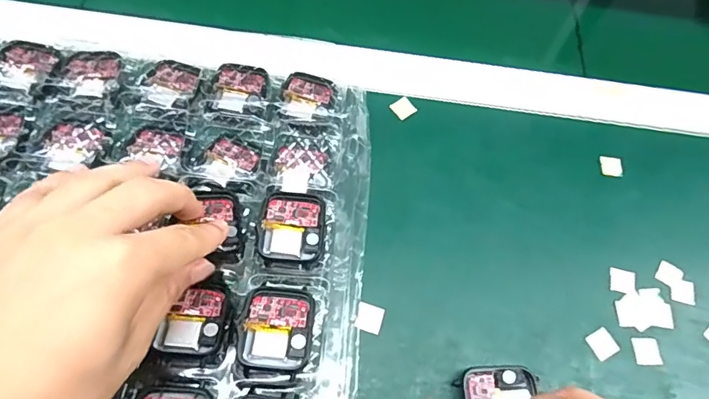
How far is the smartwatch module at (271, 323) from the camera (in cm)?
24.8
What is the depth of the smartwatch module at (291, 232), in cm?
27.7
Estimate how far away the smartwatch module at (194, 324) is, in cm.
24.9
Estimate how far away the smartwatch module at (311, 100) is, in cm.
32.7
